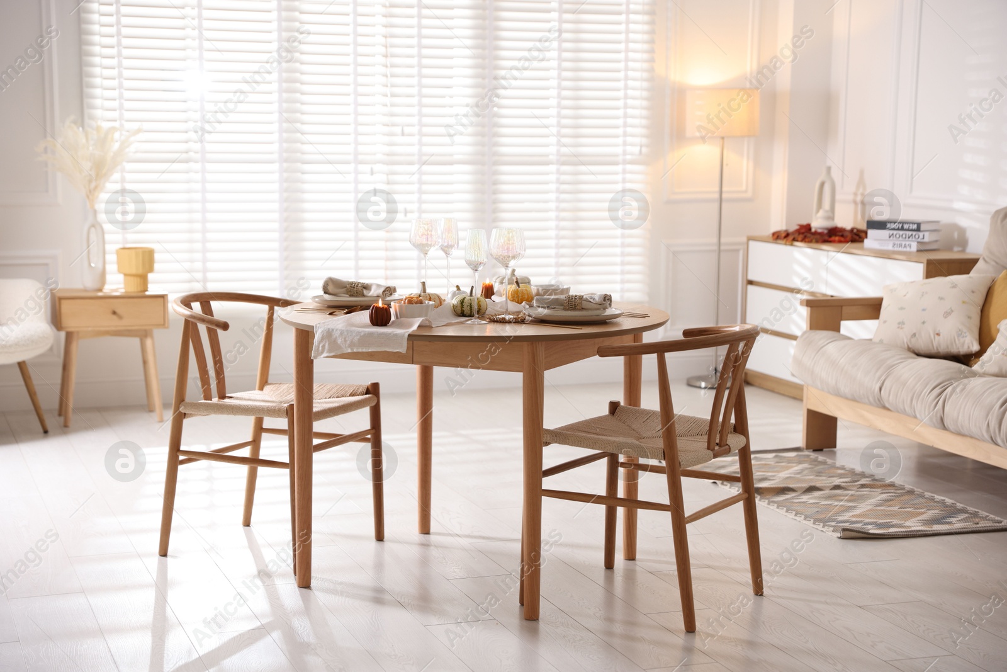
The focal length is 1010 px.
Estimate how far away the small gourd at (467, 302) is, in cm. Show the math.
Endpoints: (451, 302), (487, 308)
Real size ~ 9.8 cm
Size in pixels = sqrt((487 - 451)**2 + (308 - 302)**2) = 36 px
Depth = focal length * real size / size in pixels = 1010 * 9.8 / 36 = 274.9 cm
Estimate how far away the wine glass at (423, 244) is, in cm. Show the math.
Endpoints: (438, 226), (424, 280)
Real size ~ 15.1 cm
Size in pixels = sqrt((438 - 424)**2 + (280 - 226)**2) = 56 px
Depth = focal length * real size / size in pixels = 1010 * 15.1 / 56 = 272.3 cm
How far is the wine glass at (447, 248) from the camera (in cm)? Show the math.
Endpoints: (447, 217), (447, 292)
Real size ~ 20.6 cm
Size in pixels = 292 - 217 = 75 px
Depth = focal length * real size / size in pixels = 1010 * 20.6 / 75 = 277.4 cm
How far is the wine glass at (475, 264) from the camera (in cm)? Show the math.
Endpoints: (475, 229), (475, 324)
Real size ~ 25.7 cm
Size in pixels = 324 - 229 = 95 px
Depth = focal length * real size / size in pixels = 1010 * 25.7 / 95 = 273.2 cm
